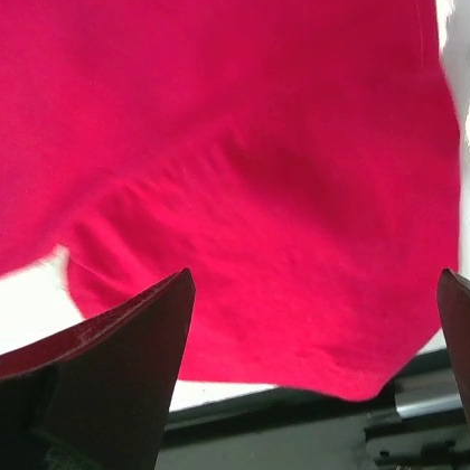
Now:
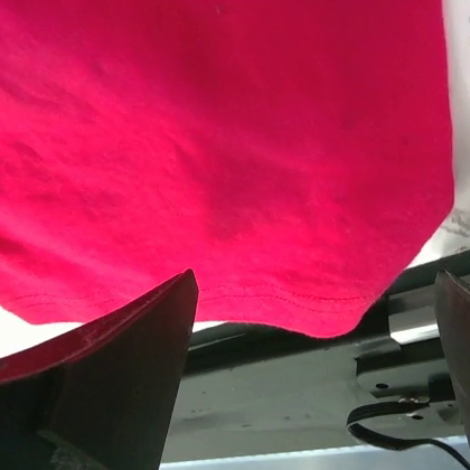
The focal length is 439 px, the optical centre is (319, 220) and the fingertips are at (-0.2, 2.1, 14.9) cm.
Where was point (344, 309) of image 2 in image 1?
[373, 377]
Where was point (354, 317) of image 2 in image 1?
[378, 385]
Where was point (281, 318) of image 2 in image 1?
[323, 384]
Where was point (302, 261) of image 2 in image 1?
[349, 339]
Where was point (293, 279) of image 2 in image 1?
[339, 352]
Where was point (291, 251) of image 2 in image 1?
[342, 332]
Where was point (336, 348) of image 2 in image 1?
[351, 418]
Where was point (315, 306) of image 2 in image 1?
[352, 374]
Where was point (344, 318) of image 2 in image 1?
[371, 385]
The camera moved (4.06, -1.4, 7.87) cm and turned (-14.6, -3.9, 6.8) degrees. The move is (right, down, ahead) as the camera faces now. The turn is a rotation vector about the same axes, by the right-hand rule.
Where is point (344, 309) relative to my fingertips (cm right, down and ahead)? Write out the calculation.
In image 1: (373, 377)
Lens distortion: small
With the camera's turn undone = (373, 377) rotated by (14.6, 3.9, -6.8) degrees = (411, 252)
Disparity in x = 411 - 344 = 67 px
Pixels from centre = 411 - 319 = 92 px
Depth = (focal length · move right - pixels from centre · move ahead) / disparity = (439 · 4.06 - 92 · 7.87) / 67 = (1782.34 - 724.04) / 67 = 1058.3 / 67 = 15.8 cm
Right of the camera = (x - centre x) · depth / focal length = (344 - 319) · 15.8 / 439 = 0.9 cm
Down from the camera = (y - centre y) · depth / focal length = (309 - 220) · 15.8 / 439 = 3.2 cm
Offset = (right, down, depth) - fingertips = (0.9, 3.2, 15.8) - (-0.2, 2.1, 14.9) = (1.1, 1.1, 0.9) cm
Between the fingers? maybe
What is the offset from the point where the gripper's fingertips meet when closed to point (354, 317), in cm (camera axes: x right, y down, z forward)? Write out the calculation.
In image 1: (378, 385)
Lens distortion: small
With the camera's turn undone = (378, 385) rotated by (14.6, 3.9, -6.8) degrees = (416, 258)
Disparity in x = 416 - 354 = 62 px
Pixels from centre = 416 - 319 = 97 px
Depth = (focal length · move right - pixels from centre · move ahead) / disparity = (439 · 4.06 - 97 · 7.87) / 62 = (1782.34 - 763.39) / 62 = 1018.95 / 62 = 16.4 cm
Right of the camera = (x - centre x) · depth / focal length = (354 - 319) · 16.4 / 439 = 1.3 cm
Down from the camera = (y - centre y) · depth / focal length = (317 - 220) · 16.4 / 439 = 3.6 cm
Offset = (right, down, depth) - fingertips = (1.3, 3.6, 16.4) - (-0.2, 2.1, 14.9) = (1.5, 1.5, 1.5) cm
Between the fingers? no
